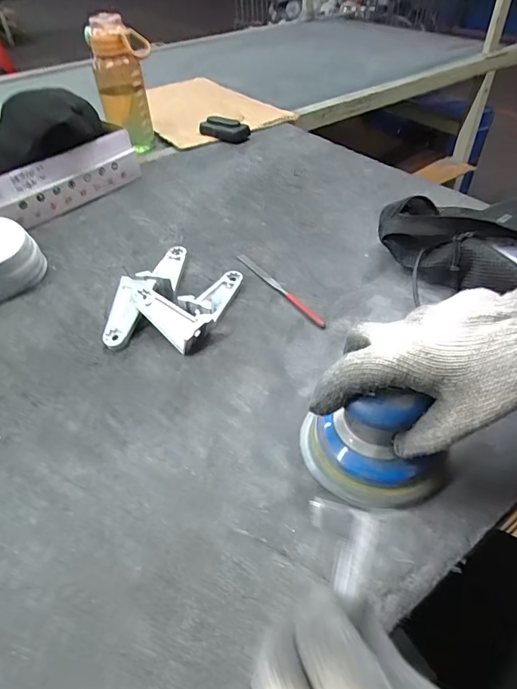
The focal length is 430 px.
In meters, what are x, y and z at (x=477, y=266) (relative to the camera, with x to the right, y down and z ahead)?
(0.253, -0.090, 0.495)

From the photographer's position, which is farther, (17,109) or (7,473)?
(17,109)

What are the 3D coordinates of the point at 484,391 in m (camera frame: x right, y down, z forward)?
(0.144, 0.030, 0.273)

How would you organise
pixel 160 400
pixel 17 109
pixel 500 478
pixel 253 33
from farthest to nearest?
pixel 253 33, pixel 17 109, pixel 160 400, pixel 500 478

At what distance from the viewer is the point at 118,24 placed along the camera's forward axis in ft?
2.496

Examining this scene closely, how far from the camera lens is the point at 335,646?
0.634 ft

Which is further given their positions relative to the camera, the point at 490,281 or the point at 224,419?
the point at 490,281

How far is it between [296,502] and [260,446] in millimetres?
60

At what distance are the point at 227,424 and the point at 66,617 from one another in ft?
0.604

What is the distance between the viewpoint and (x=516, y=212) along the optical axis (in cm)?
53.3

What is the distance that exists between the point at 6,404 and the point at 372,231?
1.658 feet

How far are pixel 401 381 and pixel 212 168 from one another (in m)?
0.632

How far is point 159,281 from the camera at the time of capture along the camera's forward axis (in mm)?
516

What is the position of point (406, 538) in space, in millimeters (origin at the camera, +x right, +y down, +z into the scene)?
(110, 145, 320)

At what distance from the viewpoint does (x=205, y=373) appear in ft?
1.444

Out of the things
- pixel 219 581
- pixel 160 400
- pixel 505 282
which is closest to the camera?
pixel 219 581

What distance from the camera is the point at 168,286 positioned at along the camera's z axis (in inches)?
20.50

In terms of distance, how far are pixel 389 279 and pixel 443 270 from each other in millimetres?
65

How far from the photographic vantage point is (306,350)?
1.508ft

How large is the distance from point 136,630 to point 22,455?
18.6 cm

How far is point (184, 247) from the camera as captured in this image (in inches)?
23.30

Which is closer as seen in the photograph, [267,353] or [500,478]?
[500,478]

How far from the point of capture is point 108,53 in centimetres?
77.9
